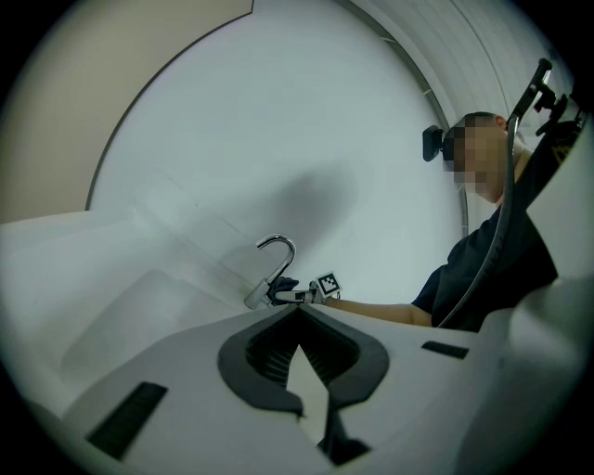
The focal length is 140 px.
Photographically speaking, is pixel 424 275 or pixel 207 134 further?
pixel 424 275

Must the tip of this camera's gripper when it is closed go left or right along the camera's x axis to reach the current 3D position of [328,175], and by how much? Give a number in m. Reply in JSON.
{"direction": "right", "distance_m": 0.108}

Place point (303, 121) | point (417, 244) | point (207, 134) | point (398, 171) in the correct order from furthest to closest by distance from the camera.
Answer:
point (417, 244) → point (398, 171) → point (303, 121) → point (207, 134)

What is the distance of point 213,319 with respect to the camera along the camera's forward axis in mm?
339

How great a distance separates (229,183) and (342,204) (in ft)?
1.379

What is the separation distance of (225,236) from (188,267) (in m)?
0.153

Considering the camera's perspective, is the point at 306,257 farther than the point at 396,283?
No

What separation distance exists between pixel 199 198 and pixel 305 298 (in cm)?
44.9

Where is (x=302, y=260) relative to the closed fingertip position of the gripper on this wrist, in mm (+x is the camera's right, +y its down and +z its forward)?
(10, 36, 427)

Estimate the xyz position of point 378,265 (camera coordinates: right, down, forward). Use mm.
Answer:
(439, 157, 694)

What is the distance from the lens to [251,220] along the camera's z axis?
447mm

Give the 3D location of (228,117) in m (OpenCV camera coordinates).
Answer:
(-0.223, -0.390, 0.346)

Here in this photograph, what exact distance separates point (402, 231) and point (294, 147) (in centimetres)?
73.9

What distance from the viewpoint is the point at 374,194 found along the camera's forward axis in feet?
1.938

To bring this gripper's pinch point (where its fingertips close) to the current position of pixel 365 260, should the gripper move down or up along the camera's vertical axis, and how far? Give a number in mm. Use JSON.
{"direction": "down", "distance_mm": 62}

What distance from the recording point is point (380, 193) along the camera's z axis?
601 millimetres

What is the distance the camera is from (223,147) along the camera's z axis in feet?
1.207

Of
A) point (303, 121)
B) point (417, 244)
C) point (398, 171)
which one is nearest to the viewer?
point (303, 121)

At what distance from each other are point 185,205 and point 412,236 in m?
1.175

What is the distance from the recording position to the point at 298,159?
45.2 centimetres

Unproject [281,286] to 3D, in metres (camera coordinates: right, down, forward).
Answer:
(-0.050, 0.156, 0.429)

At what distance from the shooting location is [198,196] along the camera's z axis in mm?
378

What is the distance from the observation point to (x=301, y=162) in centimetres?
45.8

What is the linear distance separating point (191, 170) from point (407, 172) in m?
1.030

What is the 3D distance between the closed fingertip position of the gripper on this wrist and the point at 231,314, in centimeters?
36.9

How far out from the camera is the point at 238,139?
377mm

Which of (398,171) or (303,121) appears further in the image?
(398,171)
